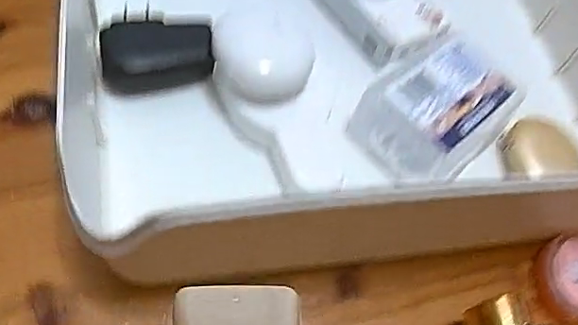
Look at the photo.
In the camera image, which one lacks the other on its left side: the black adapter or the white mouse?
the black adapter
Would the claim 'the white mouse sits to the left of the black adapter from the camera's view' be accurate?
no
